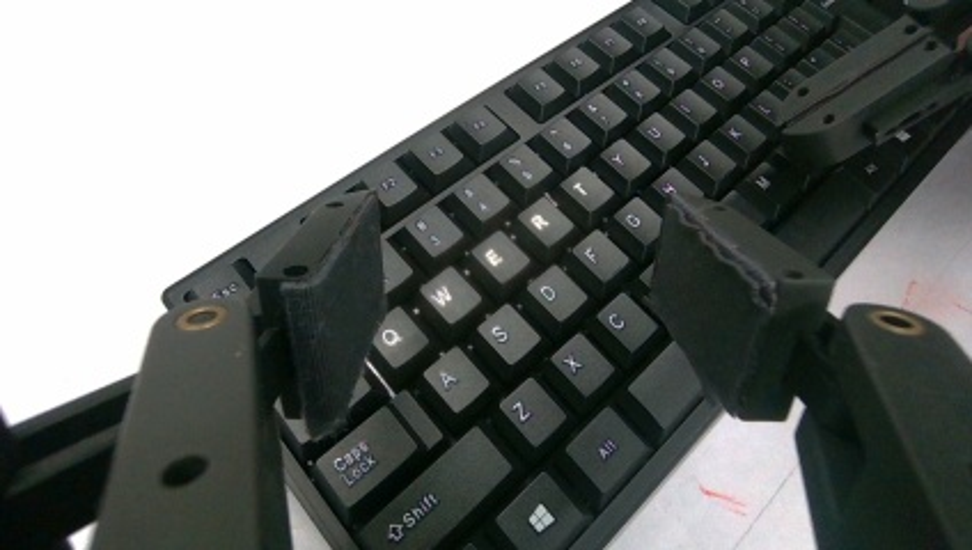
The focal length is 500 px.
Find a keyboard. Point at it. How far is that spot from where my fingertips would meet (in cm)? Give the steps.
Where the fingertips would meet: at (508, 253), depth ≈ 10.8 cm
Keyboard: at (530, 411), depth ≈ 12.8 cm
Forward = object depth - fingertip depth = 12.8 - 10.8 = 2.0 cm
Right of the fingertips ≈ 0.7 cm
Down from the fingertips ≈ 4.0 cm
Total distance = sqrt(forward^2 + right^2 + down^2) = sqrt(2.0^2 + 0.7^2 + 4.0^2) = 4.5 cm
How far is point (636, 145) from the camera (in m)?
0.173
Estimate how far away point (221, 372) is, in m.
0.065
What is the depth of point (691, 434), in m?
0.134
